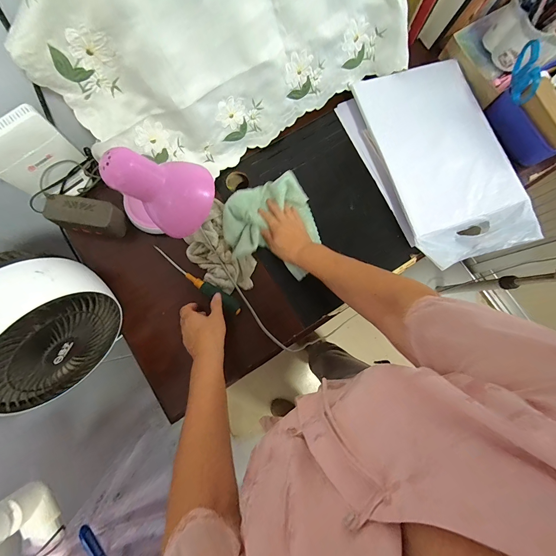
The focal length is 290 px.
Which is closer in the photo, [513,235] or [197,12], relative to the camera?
[197,12]

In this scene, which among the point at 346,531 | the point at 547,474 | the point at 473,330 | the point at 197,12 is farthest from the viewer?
the point at 197,12

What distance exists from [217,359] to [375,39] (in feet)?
2.31

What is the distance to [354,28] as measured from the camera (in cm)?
56.2

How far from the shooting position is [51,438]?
1.795 ft

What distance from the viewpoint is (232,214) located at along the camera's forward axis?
578mm

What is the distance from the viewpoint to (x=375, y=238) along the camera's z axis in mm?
661

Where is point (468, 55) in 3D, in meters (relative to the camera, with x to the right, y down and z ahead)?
(0.436, -0.509, 0.649)

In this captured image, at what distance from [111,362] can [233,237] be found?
1.814ft

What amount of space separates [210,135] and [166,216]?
0.26 meters

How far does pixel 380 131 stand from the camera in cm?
61.5

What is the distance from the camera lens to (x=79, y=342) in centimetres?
48.5

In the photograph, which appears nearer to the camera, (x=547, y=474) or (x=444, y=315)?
(x=547, y=474)

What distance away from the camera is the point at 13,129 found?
45.4 centimetres

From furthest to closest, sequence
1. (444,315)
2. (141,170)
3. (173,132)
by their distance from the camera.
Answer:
(173,132) → (141,170) → (444,315)

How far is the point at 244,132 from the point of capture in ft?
1.96

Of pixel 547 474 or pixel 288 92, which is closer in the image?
pixel 547 474

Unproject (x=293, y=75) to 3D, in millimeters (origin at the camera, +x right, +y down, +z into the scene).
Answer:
(30, -408, 564)

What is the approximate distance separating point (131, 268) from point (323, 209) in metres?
0.46

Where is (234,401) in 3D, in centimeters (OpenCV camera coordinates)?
(-19.3, 54.4, 127.3)

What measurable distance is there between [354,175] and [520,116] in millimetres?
368

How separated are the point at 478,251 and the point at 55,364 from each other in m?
0.84

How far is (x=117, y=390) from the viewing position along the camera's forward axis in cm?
78.7
